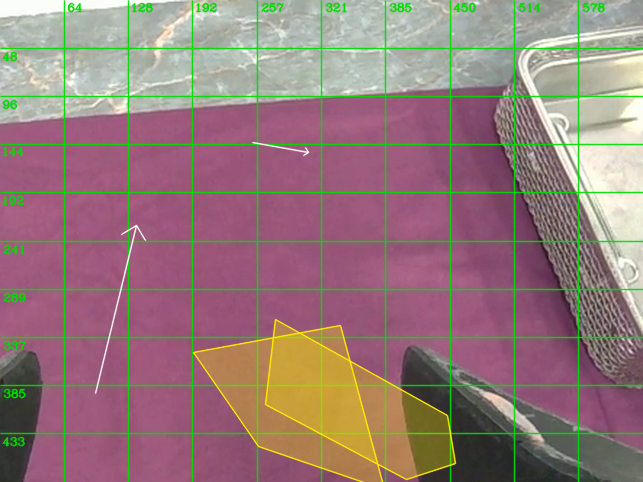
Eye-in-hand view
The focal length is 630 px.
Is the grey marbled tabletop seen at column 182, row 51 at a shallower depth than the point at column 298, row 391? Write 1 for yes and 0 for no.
0
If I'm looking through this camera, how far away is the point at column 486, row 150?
0.518m
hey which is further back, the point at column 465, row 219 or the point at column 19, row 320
the point at column 465, row 219
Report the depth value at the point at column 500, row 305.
0.459m
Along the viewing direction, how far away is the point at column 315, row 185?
0.481m
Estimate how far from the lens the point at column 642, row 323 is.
0.391m
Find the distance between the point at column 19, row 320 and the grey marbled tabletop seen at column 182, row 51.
0.258m
